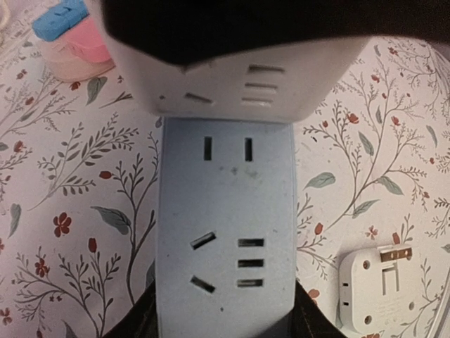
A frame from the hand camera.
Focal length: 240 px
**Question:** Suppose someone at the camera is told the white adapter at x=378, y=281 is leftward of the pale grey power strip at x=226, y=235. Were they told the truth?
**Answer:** no

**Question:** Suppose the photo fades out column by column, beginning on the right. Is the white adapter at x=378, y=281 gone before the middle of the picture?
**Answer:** yes

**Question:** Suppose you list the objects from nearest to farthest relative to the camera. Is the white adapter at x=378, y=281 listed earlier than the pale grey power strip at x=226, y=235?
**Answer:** no

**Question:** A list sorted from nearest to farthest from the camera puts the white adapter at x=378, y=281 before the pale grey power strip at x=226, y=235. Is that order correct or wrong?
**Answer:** wrong

